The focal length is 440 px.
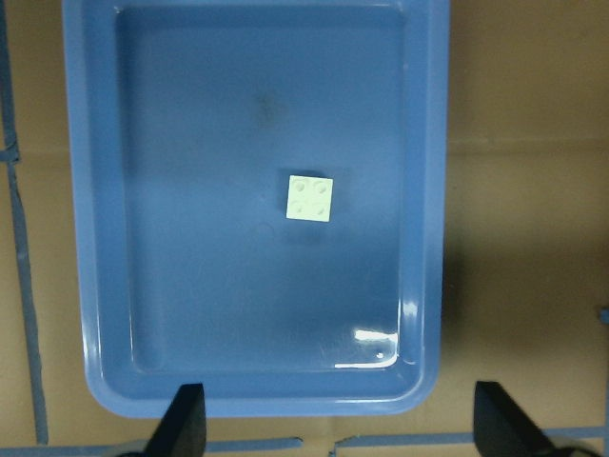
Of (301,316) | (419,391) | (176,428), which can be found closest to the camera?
(176,428)

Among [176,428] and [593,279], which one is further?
[593,279]

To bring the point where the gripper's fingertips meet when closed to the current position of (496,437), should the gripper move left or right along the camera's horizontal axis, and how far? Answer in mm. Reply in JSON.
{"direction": "right", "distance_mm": 43}

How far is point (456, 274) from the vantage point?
0.361m

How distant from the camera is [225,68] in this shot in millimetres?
341

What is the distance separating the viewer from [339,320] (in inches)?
14.27

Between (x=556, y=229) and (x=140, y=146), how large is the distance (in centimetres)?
34.1

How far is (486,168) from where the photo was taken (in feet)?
1.160

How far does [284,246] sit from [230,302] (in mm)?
64

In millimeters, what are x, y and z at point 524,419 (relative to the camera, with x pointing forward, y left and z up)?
(120, -59, -52)

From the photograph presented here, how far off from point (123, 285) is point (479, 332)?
11.48 inches

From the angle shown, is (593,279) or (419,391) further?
(593,279)

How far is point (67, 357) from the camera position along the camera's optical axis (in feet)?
1.185

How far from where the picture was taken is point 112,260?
338 millimetres

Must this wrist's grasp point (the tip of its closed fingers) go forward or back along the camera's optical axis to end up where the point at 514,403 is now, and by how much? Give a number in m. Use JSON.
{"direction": "back", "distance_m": 0.032}

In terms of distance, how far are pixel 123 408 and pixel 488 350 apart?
0.294 meters

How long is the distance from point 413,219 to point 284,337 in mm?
141

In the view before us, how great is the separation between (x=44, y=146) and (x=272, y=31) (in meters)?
0.201

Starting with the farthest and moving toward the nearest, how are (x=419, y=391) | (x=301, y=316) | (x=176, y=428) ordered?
(x=301, y=316) > (x=419, y=391) > (x=176, y=428)

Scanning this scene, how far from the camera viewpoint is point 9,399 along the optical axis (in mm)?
364

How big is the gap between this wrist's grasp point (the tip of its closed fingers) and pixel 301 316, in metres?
0.202

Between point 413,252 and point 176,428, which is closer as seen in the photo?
point 176,428

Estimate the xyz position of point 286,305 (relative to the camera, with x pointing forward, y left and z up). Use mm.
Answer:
(360, 18, -63)

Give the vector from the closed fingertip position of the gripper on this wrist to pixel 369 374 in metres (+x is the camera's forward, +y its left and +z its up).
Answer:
(0.200, -0.038, -0.062)

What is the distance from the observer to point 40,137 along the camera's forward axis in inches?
13.62

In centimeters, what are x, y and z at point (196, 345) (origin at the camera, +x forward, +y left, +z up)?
(36.1, 9.2, -9.6)

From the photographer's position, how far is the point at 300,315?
36.1 cm
